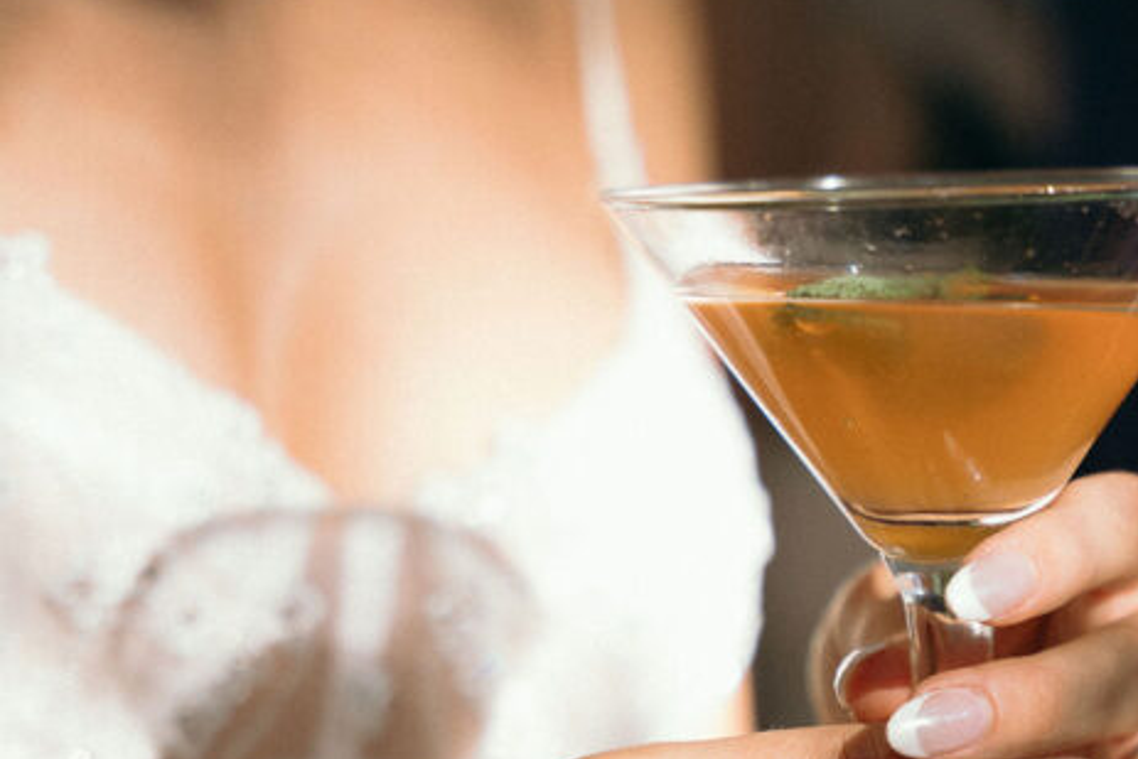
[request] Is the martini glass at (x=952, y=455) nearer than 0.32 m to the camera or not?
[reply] nope
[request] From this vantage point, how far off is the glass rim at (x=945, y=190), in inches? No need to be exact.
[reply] Approximately 22 in.
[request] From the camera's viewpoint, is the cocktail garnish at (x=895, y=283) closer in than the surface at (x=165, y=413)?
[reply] yep
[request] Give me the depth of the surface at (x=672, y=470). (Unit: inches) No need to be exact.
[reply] Approximately 31 in.
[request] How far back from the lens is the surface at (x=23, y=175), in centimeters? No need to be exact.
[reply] Its depth is about 72 cm.
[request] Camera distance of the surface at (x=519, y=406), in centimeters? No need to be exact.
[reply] That's 76 cm.
